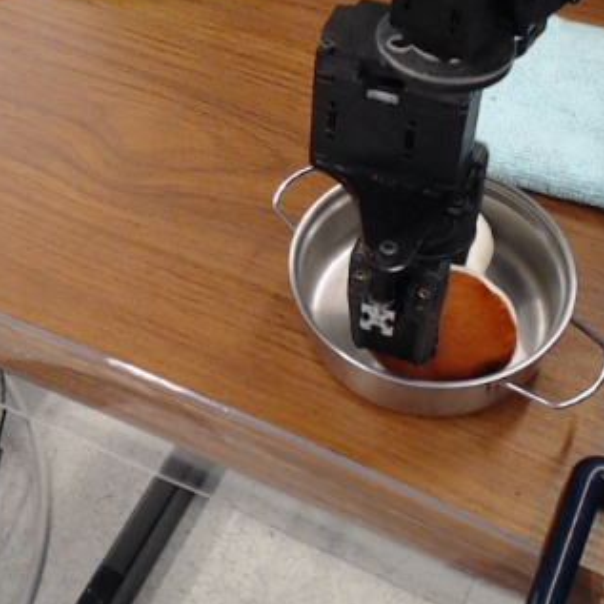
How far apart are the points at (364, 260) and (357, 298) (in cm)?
1.6
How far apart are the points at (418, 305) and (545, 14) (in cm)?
9.4
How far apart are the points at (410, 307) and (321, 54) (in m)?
0.081
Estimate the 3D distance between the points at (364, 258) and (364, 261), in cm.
0.1
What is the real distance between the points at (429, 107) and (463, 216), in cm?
7.7
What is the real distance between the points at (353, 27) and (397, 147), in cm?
3.8
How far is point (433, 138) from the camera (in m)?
0.337
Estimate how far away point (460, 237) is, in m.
0.404
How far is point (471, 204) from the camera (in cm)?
39.3
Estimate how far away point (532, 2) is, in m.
0.310
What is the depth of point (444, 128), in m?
0.333
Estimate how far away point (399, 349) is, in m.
0.375
